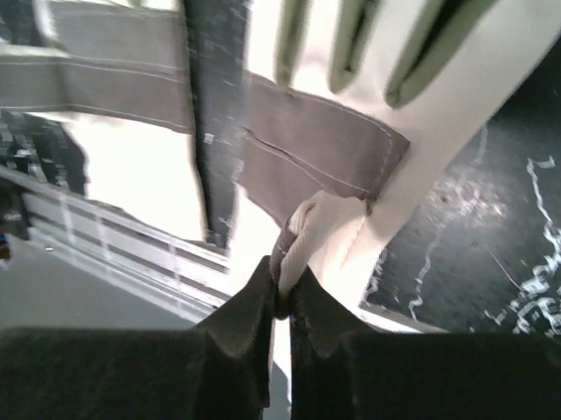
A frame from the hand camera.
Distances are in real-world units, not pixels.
The point at (534, 125) lies at a distance from the point at (390, 327) of about 15.7 centimetres.
The point at (519, 93) lies at a distance from the point at (395, 143) of about 6.0 centimetres.
The point at (117, 40) lies at a distance from the point at (487, 249) of about 26.7 centimetres.
Along the viewing axis, the point at (117, 40) lies beyond the point at (519, 93) by 8.7 centimetres.
From the look of it, the point at (395, 143) is 18.7 centimetres from the camera.
The photo places the point at (534, 125) at a depth of 17.7 centimetres.
The point at (390, 327) is at a depth of 26.8 centimetres.
